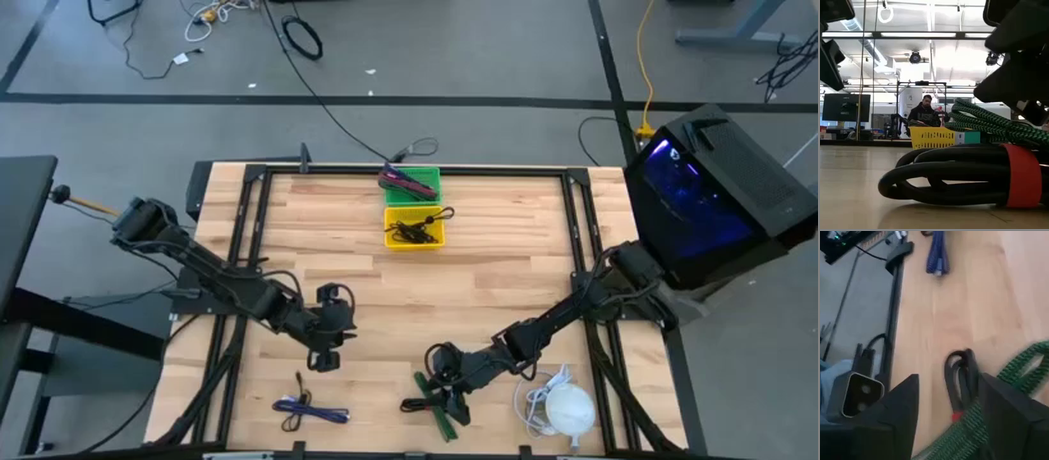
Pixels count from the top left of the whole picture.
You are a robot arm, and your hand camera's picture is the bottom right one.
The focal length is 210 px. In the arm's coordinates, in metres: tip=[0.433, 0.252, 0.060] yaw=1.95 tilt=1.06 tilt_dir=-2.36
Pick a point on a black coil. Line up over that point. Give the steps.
Black coil: at (961, 374)
Where the gripper would land: (996, 411)
Gap right in the picture ≈ -0.017 m
Gap up in the picture ≈ 0.027 m
Picture right, in the arm's axes = (cos(yaw), sin(yaw)) = (cos(1.95), sin(1.95)) = (-0.370, 0.929)
Picture up, in the arm's axes = (-sin(yaw), cos(yaw)) = (-0.929, -0.370)
Move = gap right · picture right + gap up · picture up = -0.017 · (-0.370, 0.929) + 0.027 · (-0.929, -0.370) = (-0.019, -0.026) m
New position = tip + move = (0.433, 0.252) + (-0.019, -0.026) = (0.414, 0.226) m
Distance to move = √((-0.019)² + (-0.026)²) = 0.032 m
Lined up to begin with (within 0.02 m)? 0.032 ≥ 0.02, so no
